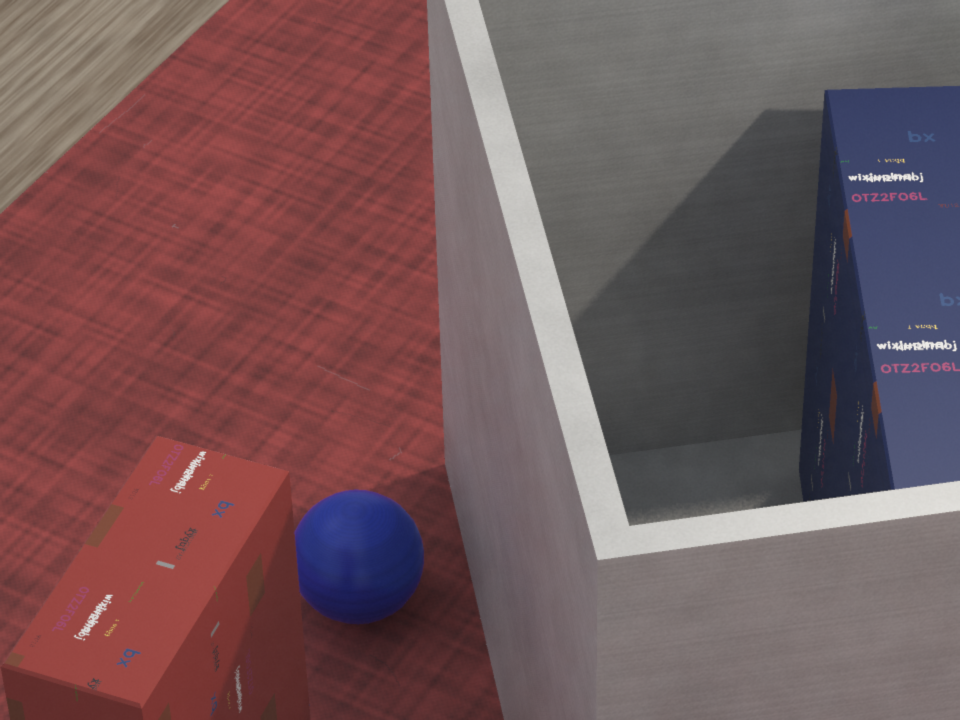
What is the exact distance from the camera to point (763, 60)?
96.0cm

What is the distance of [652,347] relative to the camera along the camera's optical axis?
1.033 meters

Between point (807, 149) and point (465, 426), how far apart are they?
138mm

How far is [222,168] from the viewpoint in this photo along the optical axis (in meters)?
1.185

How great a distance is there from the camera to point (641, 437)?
1.060 m

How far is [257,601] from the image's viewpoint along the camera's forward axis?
81.8cm

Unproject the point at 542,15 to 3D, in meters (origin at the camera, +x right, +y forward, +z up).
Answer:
(0.019, 0.935, 0.102)

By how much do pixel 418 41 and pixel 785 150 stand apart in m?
0.288

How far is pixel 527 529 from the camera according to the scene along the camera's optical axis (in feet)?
2.809

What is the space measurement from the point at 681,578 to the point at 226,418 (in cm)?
37.4

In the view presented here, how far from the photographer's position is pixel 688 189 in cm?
99.0

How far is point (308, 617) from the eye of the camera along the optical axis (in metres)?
1.016

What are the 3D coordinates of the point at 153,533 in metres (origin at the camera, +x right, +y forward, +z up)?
(-0.083, 0.800, -0.044)

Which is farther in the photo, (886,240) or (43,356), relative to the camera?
(43,356)

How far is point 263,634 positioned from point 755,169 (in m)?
0.253

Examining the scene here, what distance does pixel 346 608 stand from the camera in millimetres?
991

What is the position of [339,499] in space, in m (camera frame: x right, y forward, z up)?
(-0.044, 0.996, -0.044)

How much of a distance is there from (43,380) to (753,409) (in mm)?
248

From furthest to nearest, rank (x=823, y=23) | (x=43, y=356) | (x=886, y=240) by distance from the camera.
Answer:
(x=43, y=356), (x=823, y=23), (x=886, y=240)

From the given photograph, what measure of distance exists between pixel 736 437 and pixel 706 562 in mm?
335

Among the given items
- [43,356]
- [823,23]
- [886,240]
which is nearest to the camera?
[886,240]

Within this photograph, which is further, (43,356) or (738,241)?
(43,356)

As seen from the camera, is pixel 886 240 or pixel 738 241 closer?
pixel 886 240
